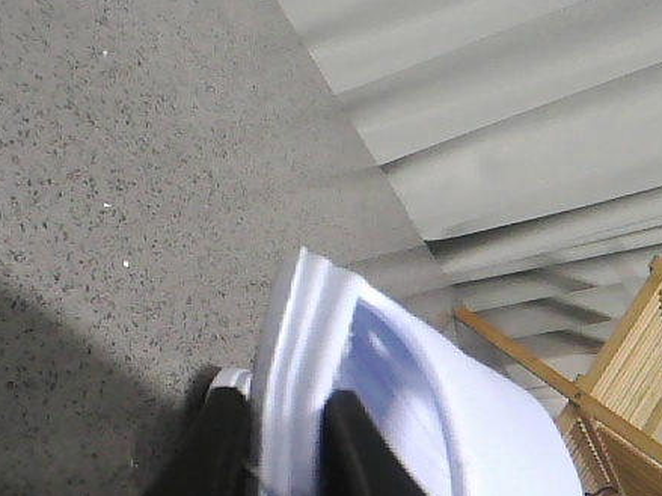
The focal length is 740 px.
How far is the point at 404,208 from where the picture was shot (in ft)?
3.018

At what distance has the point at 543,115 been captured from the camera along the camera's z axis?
2.631 ft

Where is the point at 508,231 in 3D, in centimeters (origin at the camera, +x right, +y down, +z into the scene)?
(24.6, -2.3, 105.1)

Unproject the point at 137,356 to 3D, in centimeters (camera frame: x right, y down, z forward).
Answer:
(-8.7, 4.9, 33.2)

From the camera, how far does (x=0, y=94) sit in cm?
28.4

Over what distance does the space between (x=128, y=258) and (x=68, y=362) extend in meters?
0.068

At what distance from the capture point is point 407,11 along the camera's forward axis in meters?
0.668

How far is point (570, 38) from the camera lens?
2.336ft

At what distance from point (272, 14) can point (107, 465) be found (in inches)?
16.46

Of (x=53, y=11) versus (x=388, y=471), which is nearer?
(x=388, y=471)

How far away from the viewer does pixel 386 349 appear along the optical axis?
0.160m

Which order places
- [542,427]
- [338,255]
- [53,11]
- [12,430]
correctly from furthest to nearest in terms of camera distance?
1. [338,255]
2. [53,11]
3. [12,430]
4. [542,427]

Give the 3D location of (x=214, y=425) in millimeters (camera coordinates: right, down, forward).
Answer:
(-15, 23, 96)

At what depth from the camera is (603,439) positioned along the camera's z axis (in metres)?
1.006

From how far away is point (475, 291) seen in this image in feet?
3.860

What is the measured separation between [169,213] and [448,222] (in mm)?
637

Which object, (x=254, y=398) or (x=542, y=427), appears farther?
(x=542, y=427)

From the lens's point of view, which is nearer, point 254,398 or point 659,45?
point 254,398

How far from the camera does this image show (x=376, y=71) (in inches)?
28.75

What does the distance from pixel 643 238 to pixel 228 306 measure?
798 millimetres

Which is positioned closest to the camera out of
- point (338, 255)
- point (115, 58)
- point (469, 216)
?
point (115, 58)

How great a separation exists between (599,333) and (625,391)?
20.5cm

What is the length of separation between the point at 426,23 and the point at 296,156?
0.652 feet
